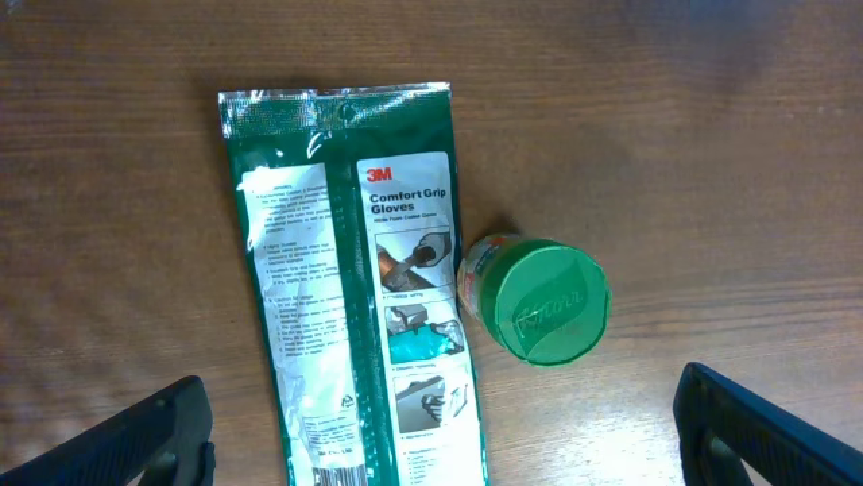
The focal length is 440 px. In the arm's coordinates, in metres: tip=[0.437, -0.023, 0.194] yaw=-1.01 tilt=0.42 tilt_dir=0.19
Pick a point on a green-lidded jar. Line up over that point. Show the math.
Green-lidded jar: at (534, 289)
Going straight down, the gripper lands at: (382, 276)
Error right in the picture ≈ 0.073 m
Error up in the picture ≈ 0.002 m
Picture right, in the arm's axes = (cos(yaw), sin(yaw)) = (cos(-1.01), sin(-1.01)) = (0.532, -0.847)
Picture up, in the arm's axes = (-sin(yaw), cos(yaw)) = (0.847, 0.532)
Move = error right * picture right + error up * picture up = 0.073 * (0.532, -0.847) + 0.002 * (0.847, 0.532) = (0.041, -0.061) m
Target = tip + move = (0.437, -0.023) + (0.041, -0.061) = (0.478, -0.084) m
Length of the move = sqrt(0.041^2 + (-0.061)^2) = 0.073 m
Lined up before the move (within 0.02 m)? 0.073 >= 0.02, so no
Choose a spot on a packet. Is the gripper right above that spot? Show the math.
Packet: at (343, 153)
Going straight down, the gripper lands at: (382, 276)
Error right in the picture ≈ -0.025 m
Error up in the picture ≈ 0.077 m
Picture right, in the arm's axes = (cos(yaw), sin(yaw)) = (cos(-1.01), sin(-1.01)) = (0.532, -0.847)
Picture up, in the arm's axes = (-sin(yaw), cos(yaw)) = (0.847, 0.532)
Move = error right * picture right + error up * picture up = -0.025 * (0.532, -0.847) + 0.077 * (0.847, 0.532) = (0.052, 0.062) m
Target = tip + move = (0.437, -0.023) + (0.052, 0.062) = (0.489, 0.039) m
Length of the move = sqrt(0.052^2 + 0.062^2) = 0.081 m
Lined up (within 0.02 m)? 0.081 >= 0.02, so no
